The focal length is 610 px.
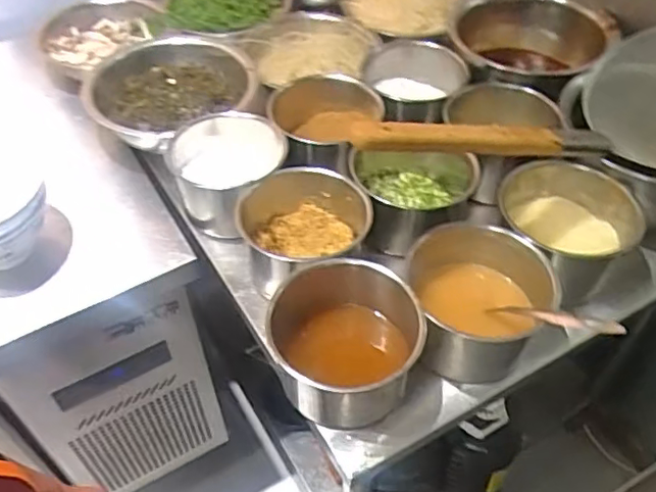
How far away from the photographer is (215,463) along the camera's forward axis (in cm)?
146.2

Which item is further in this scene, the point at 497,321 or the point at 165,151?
the point at 165,151

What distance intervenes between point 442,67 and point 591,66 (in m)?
0.237

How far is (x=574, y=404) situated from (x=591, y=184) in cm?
75.5

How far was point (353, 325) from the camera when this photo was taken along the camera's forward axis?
0.779 m

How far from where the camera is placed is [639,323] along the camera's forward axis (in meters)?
1.204

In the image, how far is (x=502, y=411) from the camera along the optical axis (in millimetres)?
1076

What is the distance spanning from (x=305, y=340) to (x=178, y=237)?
26.9cm

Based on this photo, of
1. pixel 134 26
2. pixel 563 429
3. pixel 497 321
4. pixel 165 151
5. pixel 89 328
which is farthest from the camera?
pixel 563 429

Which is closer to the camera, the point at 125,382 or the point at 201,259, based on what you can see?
the point at 201,259

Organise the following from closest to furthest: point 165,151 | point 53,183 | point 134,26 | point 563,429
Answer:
point 165,151
point 53,183
point 134,26
point 563,429

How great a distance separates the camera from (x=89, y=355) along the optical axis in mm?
902

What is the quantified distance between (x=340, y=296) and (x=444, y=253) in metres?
0.157

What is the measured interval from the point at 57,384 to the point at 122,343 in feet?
0.403

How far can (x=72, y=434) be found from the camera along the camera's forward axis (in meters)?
1.013

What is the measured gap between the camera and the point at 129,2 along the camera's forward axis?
121.0 cm

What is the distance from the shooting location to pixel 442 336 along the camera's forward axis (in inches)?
28.11

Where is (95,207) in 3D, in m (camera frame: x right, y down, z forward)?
(-0.384, -0.063, 0.993)

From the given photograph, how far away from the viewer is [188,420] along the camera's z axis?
3.901ft

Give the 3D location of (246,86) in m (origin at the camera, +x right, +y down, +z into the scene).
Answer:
(-0.138, -0.269, 1.031)

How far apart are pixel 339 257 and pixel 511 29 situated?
68.8 centimetres

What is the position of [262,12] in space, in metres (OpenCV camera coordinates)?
(-0.134, -0.476, 1.250)

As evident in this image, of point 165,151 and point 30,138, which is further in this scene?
point 30,138
